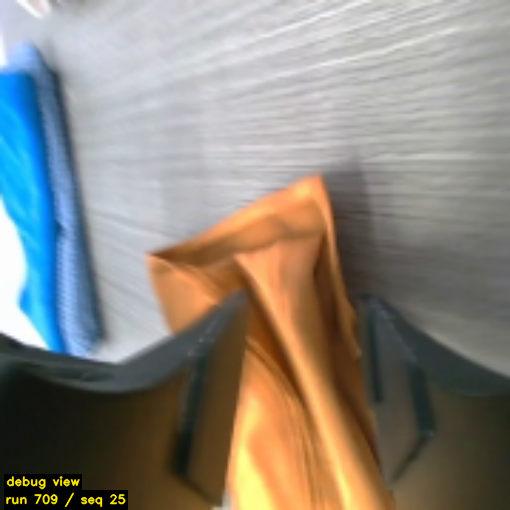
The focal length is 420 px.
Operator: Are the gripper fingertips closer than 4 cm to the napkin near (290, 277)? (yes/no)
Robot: yes
